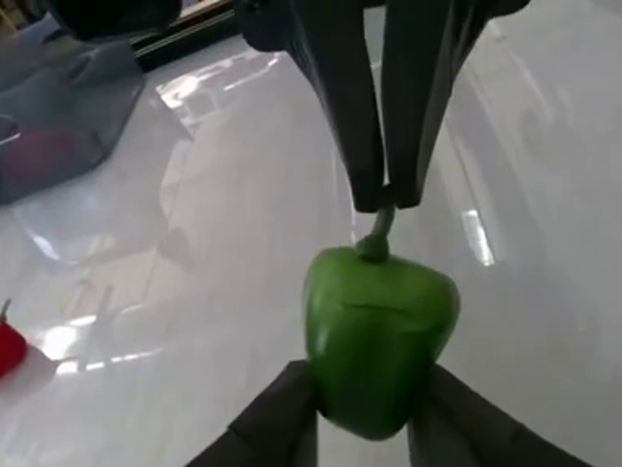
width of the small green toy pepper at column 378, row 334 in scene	3 cm
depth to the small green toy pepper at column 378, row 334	9 cm
